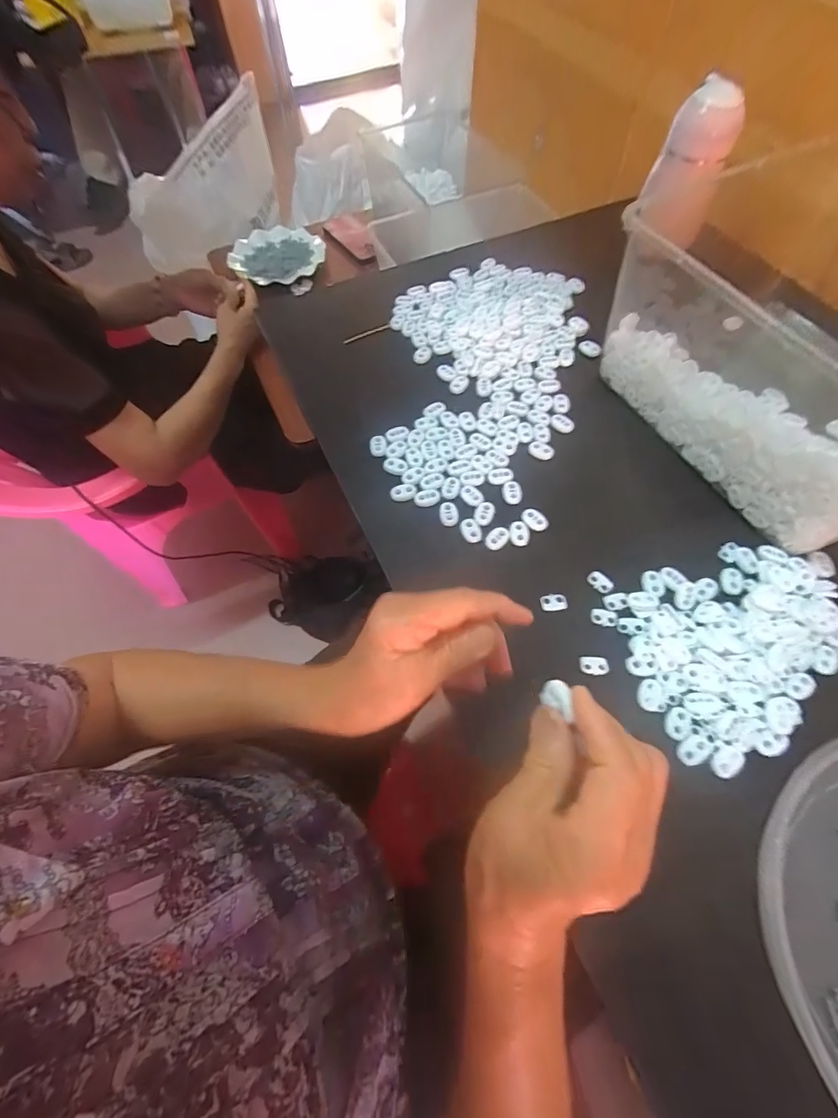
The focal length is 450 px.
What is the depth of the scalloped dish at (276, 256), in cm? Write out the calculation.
Edge pixels: (227, 256), (325, 256)
Physical size ≈ 19.9 cm
Apparent size = 325 − 227 = 98 px
Distance = focal length × physical size ÷ apparent size = 450 × 19.9 ÷ 98 = 91.4 cm
